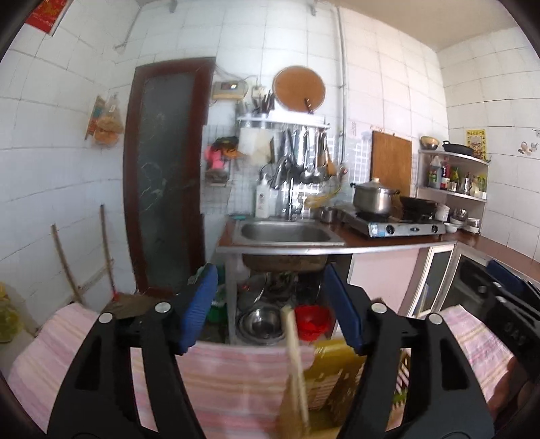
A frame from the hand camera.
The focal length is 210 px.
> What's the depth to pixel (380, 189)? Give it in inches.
40.7 in.
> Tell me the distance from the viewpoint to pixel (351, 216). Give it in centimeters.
117.3 cm.
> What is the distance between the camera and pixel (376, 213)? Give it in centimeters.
106.5 cm.
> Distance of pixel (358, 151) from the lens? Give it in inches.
54.8 in.
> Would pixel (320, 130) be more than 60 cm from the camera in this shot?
Yes.
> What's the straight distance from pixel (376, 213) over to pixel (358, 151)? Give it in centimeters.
56.8 cm.
